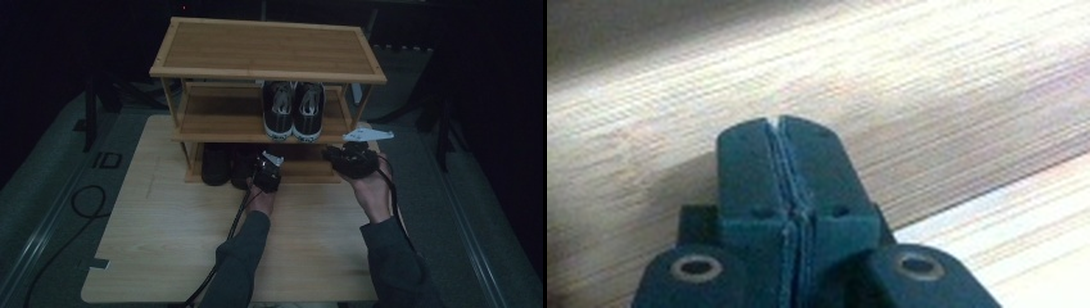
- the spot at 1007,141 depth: 131 mm
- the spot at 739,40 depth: 137 mm
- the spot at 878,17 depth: 146 mm
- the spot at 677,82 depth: 129 mm
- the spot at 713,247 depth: 75 mm
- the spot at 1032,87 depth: 139 mm
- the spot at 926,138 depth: 129 mm
